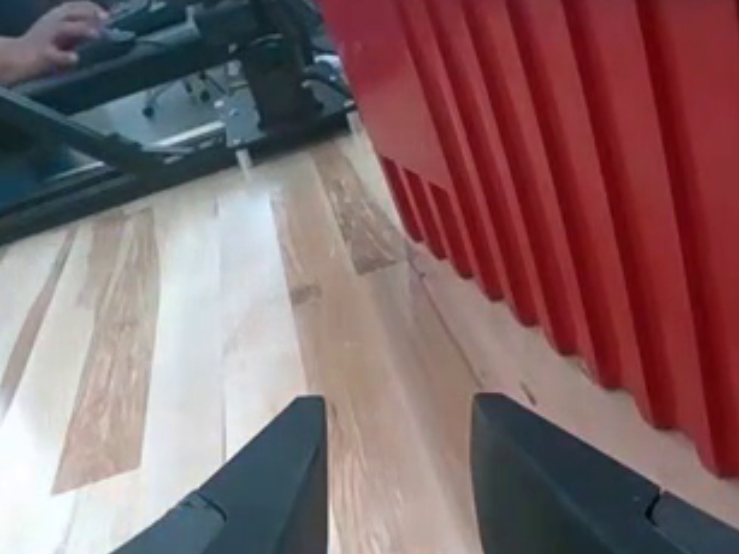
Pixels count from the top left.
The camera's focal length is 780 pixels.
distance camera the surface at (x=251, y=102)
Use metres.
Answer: 0.792 metres
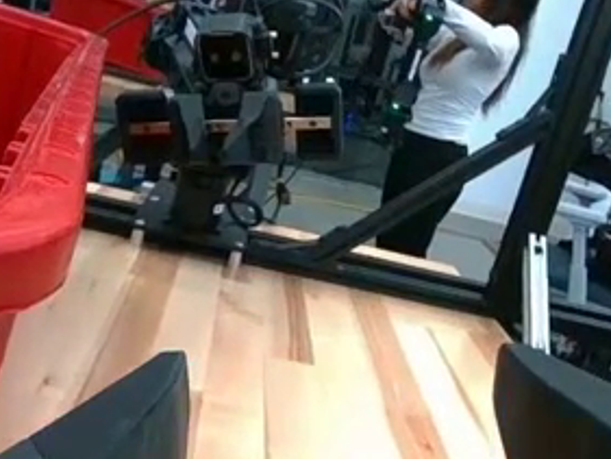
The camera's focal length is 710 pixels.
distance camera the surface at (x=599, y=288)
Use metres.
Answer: 2.612 metres
